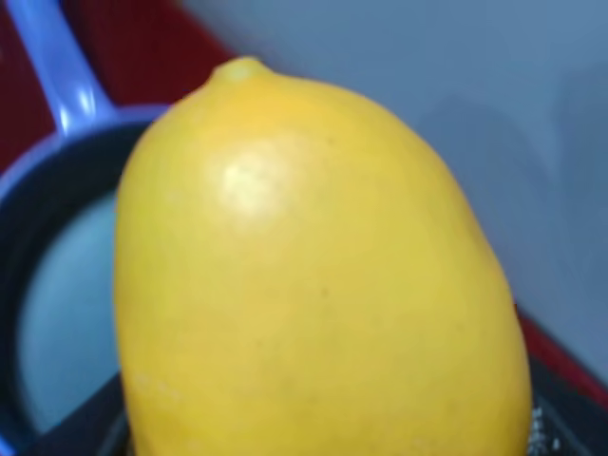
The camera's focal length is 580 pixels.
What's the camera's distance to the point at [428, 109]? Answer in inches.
The depth is 10.1 in.
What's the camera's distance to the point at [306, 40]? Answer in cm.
That's 25.6 cm.
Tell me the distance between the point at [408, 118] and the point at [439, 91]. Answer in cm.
They're about 2.0 cm apart.
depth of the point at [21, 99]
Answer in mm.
Estimated at 244 mm.
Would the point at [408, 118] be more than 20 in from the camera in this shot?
No.
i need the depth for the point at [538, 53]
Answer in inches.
Its depth is about 10.9 in.
